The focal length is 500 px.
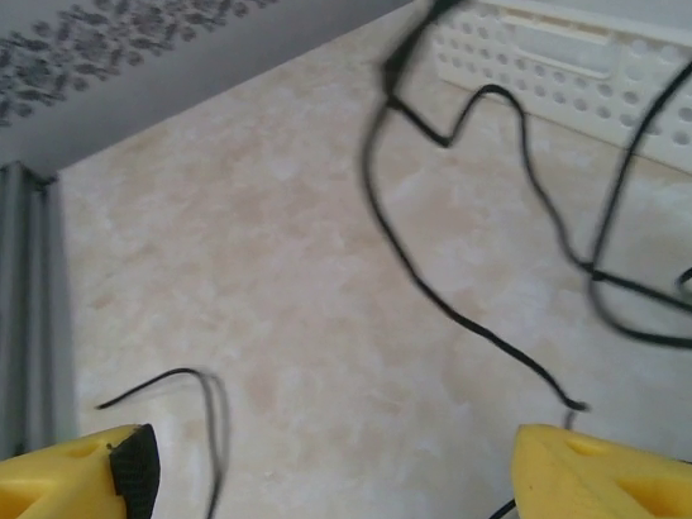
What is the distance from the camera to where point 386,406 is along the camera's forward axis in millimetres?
231

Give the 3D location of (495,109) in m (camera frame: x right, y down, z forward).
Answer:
(0.107, -0.107, 0.358)

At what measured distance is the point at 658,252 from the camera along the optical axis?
25.0 centimetres

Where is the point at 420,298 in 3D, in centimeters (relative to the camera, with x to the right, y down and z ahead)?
(4.0, 2.1, 26.6)

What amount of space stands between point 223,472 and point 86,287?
0.602 feet

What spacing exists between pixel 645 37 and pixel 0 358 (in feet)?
1.34

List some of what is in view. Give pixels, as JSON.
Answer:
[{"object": "black cable", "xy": [368, 181]}]

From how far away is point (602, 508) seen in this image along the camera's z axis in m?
0.06

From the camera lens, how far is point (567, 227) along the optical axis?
0.900 ft

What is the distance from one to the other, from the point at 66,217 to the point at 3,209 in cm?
9.6

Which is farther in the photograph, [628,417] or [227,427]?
[227,427]

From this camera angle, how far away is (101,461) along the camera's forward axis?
0.07 metres

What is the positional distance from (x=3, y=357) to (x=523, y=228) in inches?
13.15

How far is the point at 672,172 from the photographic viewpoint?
281 mm

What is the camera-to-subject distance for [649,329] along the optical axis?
0.23m

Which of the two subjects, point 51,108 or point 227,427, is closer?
point 227,427

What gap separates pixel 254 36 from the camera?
1.737ft

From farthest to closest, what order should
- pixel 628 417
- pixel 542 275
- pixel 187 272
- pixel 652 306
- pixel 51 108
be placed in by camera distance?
1. pixel 51 108
2. pixel 187 272
3. pixel 542 275
4. pixel 652 306
5. pixel 628 417
